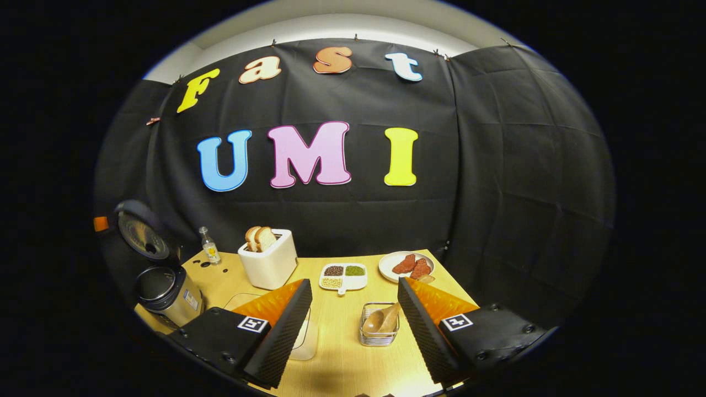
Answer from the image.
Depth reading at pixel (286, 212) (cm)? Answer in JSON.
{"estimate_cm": 73.2}
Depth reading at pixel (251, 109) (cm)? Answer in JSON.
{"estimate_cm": 60.5}
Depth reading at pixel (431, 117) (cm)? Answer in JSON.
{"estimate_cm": 75.5}
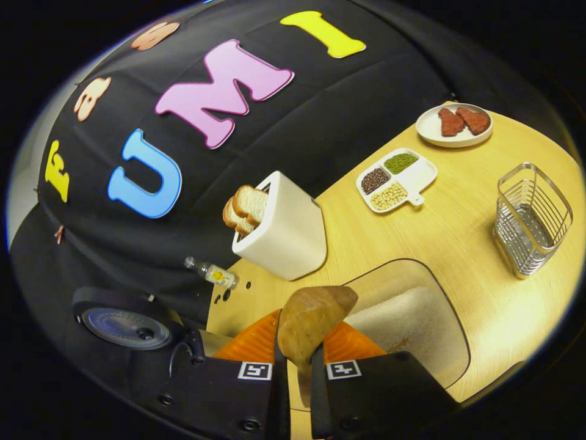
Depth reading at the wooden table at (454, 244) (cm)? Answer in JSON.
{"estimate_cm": 20.4}
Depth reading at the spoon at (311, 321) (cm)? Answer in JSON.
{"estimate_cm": 8.5}
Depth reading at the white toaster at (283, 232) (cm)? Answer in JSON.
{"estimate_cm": 31.5}
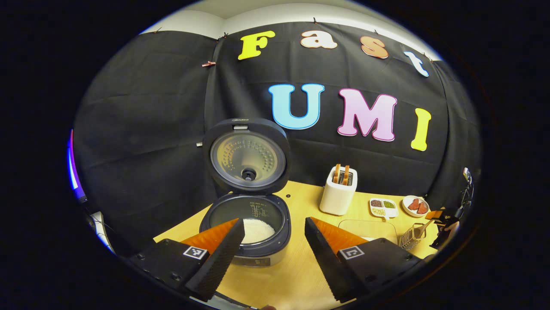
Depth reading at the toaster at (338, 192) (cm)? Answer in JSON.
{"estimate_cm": 45.9}
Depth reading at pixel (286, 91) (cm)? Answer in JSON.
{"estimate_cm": 72.0}
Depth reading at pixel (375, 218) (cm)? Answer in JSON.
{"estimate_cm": 41.8}
